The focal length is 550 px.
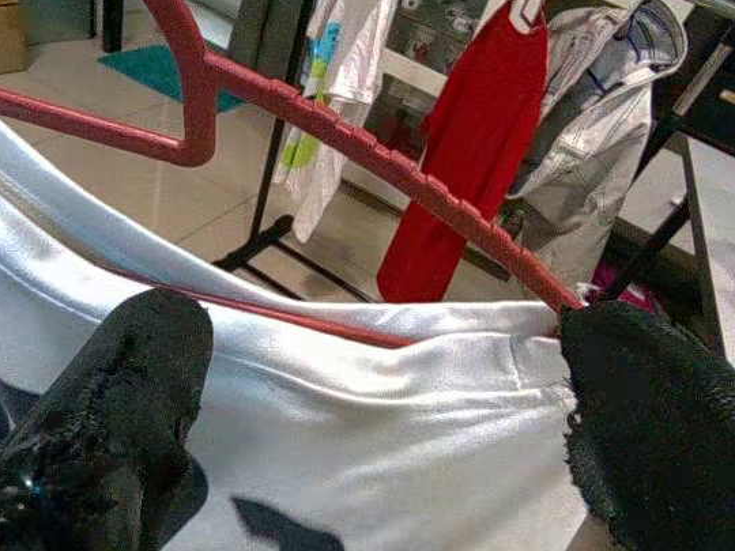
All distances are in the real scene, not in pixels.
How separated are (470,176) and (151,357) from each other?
2.960 ft

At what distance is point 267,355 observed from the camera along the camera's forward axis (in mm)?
141

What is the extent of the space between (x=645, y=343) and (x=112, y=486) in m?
0.07

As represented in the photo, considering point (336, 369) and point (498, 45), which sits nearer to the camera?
point (336, 369)

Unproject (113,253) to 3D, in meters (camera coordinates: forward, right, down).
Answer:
(0.145, -0.069, -0.006)

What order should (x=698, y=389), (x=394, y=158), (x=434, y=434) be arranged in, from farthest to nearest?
(x=434, y=434), (x=394, y=158), (x=698, y=389)

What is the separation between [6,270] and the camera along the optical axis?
13.1cm

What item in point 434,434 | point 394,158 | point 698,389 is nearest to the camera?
point 698,389

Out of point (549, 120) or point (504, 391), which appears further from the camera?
point (549, 120)

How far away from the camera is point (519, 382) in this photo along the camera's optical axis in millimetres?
151

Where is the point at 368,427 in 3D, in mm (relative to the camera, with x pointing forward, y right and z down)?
(159, 0, 44)

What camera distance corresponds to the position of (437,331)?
150mm

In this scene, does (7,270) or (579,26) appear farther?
(579,26)

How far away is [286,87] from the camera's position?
0.11 meters

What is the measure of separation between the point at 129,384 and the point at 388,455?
4.39 inches

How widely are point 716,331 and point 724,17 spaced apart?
1.767ft

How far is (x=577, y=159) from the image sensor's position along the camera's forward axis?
840mm

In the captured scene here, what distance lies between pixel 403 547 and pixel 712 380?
150 mm

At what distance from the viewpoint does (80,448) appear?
5.9cm

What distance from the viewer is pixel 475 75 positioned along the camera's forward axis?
3.271 ft

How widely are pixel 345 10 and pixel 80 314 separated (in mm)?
1075

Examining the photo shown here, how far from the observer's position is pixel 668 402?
0.07 m

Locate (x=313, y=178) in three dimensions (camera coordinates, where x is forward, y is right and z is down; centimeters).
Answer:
(108.2, -10.7, -19.3)
